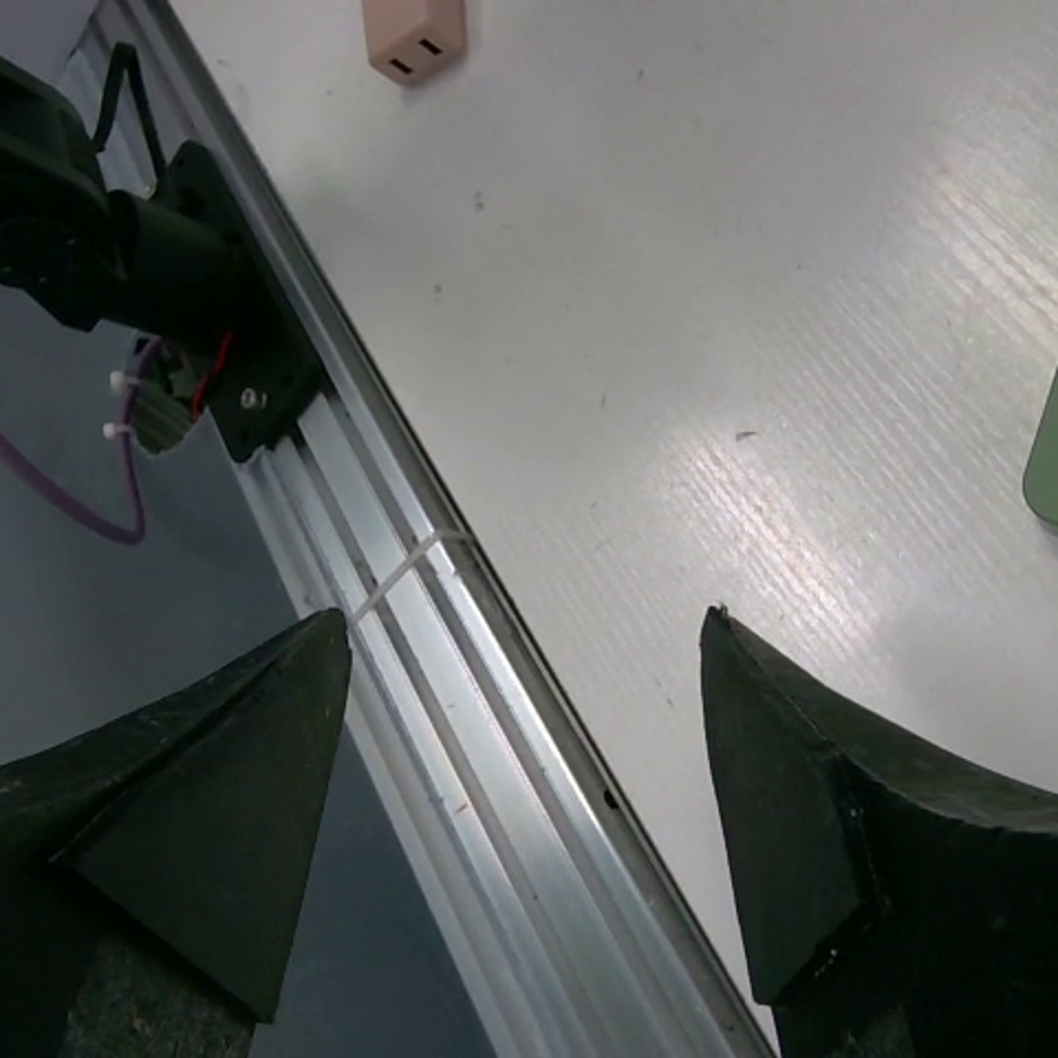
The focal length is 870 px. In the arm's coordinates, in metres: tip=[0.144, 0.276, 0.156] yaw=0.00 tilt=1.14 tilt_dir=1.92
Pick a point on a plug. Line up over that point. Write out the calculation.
Plug: pixel (397, 42)
Going straight down, the gripper lands at: (822, 642)
Gap right in the picture ≈ -0.165 m
Gap up in the picture ≈ 0.259 m
Picture right, in the arm's axes = (cos(yaw), sin(yaw)) = (cos(0.00), sin(0.00)) = (1.000, 0.000)
Picture up, in the arm's axes = (-sin(yaw), cos(yaw)) = (0.000, 1.000)
Move = gap right * picture right + gap up * picture up = -0.165 * (1.000, 0.000) + 0.259 * (0.000, 1.000) = (-0.165, 0.259) m
New position = tip + move = (0.144, 0.276) + (-0.165, 0.259) = (-0.021, 0.535) m
Length of the move = sqrt((-0.165)^2 + 0.259^2) = 0.307 m
Lined up already (within 0.02 m)? 0.307 >= 0.02, so no
